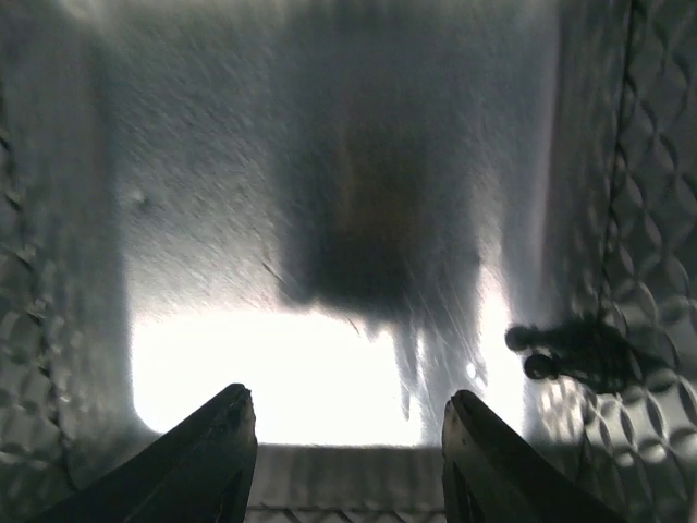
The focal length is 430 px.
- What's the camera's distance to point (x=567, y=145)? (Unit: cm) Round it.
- about 12 cm
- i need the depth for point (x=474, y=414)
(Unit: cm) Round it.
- about 8 cm
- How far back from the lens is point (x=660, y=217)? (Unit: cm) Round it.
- about 10 cm
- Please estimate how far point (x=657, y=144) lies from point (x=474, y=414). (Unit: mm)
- about 82 mm
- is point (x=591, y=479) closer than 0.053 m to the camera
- no
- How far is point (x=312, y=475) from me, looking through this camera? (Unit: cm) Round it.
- about 14 cm
